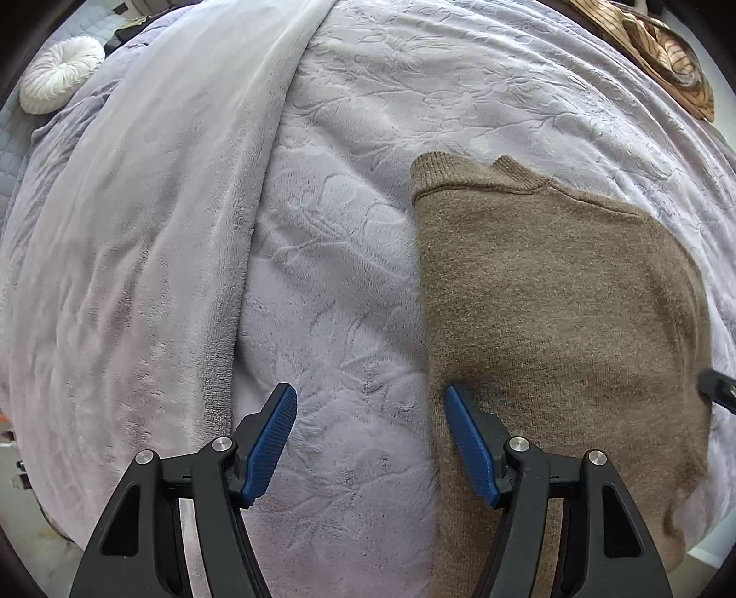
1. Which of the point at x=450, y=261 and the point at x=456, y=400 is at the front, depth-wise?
The point at x=456, y=400, it seems.
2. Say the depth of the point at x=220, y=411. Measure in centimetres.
Roughly 13.9 cm.
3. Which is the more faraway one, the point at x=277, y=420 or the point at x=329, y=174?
Farther: the point at x=329, y=174
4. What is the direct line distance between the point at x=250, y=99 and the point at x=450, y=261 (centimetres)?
Somewhere around 22.0 cm.
